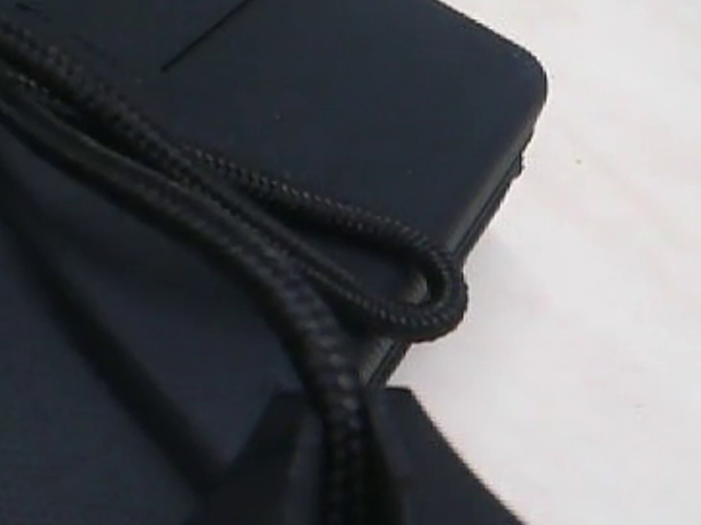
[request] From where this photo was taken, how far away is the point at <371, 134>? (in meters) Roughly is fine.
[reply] 0.21
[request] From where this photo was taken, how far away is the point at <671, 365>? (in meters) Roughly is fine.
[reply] 0.28
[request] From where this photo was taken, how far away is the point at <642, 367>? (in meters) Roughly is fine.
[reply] 0.28
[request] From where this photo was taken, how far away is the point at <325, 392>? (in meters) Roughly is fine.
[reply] 0.11
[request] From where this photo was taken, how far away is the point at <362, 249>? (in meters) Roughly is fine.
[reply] 0.19
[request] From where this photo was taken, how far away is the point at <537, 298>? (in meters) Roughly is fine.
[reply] 0.28
